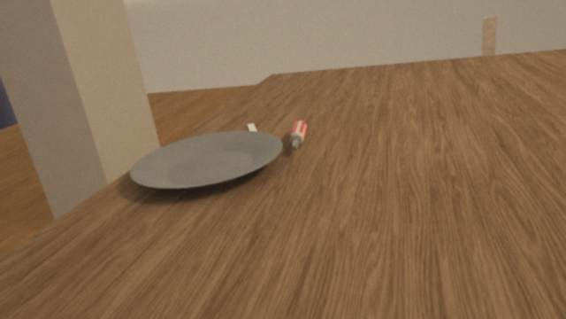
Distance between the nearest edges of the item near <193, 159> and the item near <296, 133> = 1.6 centimeters
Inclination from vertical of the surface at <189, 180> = 89°
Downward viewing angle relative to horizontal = 21°
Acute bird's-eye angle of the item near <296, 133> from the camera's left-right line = 83°
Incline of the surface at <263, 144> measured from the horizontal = 25°
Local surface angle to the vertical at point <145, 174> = 65°
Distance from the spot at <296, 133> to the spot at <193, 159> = 17.9 centimeters
